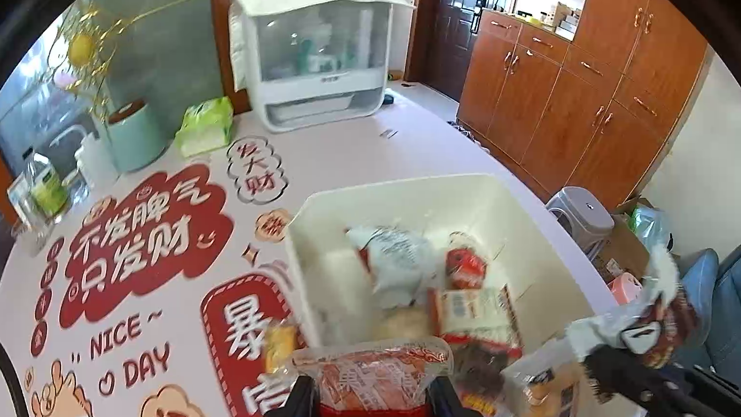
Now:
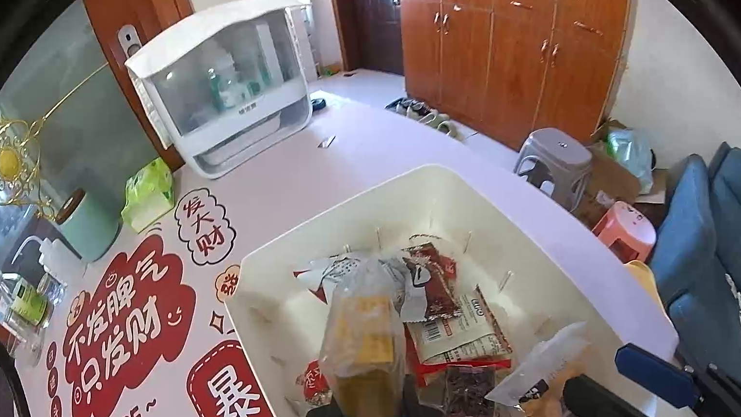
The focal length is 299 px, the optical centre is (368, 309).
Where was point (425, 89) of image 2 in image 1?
[475, 120]
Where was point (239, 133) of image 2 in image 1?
[313, 98]
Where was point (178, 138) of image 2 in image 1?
[257, 83]
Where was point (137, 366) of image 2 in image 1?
[150, 276]
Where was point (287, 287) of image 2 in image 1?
[333, 240]
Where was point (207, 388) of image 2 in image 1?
[222, 312]
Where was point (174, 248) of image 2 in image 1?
[220, 180]
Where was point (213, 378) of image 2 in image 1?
[232, 304]
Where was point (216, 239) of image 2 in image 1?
[267, 184]
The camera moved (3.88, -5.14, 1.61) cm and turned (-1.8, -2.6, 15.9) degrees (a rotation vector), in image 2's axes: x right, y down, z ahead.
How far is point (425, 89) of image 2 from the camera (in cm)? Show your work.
Same point in image 1: (475, 120)
Lens distortion: too large to triangulate
Depth by eye ~ 164.1 cm
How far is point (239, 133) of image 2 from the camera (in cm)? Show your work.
Same point in image 1: (313, 98)
Lens distortion: too large to triangulate
Depth by eye ~ 41.1 cm
